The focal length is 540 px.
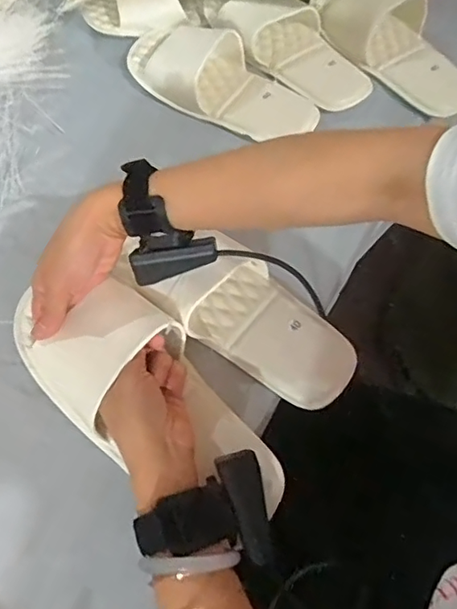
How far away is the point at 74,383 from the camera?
0.425 m

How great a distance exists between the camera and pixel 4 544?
408 millimetres

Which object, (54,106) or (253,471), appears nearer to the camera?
(253,471)

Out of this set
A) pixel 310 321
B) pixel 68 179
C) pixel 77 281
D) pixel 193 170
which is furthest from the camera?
pixel 68 179

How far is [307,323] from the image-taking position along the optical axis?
1.592ft

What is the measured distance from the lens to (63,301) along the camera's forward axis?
0.416 meters

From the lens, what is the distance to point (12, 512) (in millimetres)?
418

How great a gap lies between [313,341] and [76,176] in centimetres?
30.2

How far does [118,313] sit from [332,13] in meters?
0.470

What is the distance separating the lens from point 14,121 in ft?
1.869

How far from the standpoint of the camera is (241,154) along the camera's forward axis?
14.11 inches

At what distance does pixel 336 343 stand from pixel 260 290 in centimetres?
8.1

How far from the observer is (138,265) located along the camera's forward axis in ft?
1.403

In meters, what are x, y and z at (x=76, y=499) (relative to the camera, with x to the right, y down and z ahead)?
(-0.124, 0.152, 0.426)

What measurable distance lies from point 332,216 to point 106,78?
376 millimetres

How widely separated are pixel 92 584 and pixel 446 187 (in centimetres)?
36.4

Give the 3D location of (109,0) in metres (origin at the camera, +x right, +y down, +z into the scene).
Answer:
(-0.156, -0.391, 0.646)

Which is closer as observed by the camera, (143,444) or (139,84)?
(143,444)

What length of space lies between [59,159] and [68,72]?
0.122 meters

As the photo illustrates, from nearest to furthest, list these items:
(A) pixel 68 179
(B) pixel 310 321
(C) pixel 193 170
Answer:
(C) pixel 193 170 < (B) pixel 310 321 < (A) pixel 68 179

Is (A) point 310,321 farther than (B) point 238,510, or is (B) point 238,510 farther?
(A) point 310,321

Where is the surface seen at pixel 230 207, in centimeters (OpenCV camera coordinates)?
(-0.2, -7.1, 37.7)

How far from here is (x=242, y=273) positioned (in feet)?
1.632
